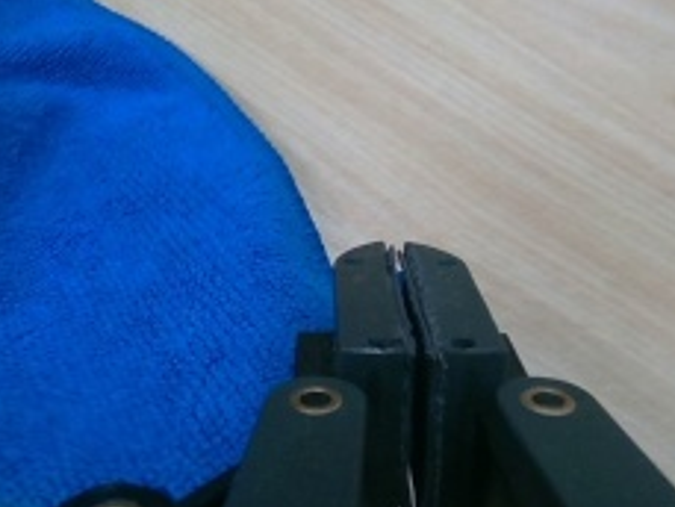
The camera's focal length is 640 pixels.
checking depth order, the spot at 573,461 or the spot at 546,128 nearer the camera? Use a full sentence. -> The spot at 573,461 and the spot at 546,128 differ in depth, and the closer of them is the spot at 573,461.
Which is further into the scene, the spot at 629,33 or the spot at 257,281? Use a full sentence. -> Seen from the camera, of the spot at 629,33 and the spot at 257,281 the further one is the spot at 629,33.
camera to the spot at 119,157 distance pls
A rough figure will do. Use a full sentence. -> The spot at 119,157 lies at roughly 154 mm from the camera.
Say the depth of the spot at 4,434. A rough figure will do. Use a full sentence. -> Along the camera's viewing axis, the spot at 4,434 is 102 mm out.
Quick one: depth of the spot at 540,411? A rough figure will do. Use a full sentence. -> The distance from the camera to the spot at 540,411 is 68 mm.
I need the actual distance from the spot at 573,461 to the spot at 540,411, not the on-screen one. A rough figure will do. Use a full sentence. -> A straight line from the spot at 573,461 to the spot at 540,411 would be 8 mm long.
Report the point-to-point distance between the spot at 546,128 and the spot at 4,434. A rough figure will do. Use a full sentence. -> distance from the spot at 546,128 to the spot at 4,434 is roughly 145 mm
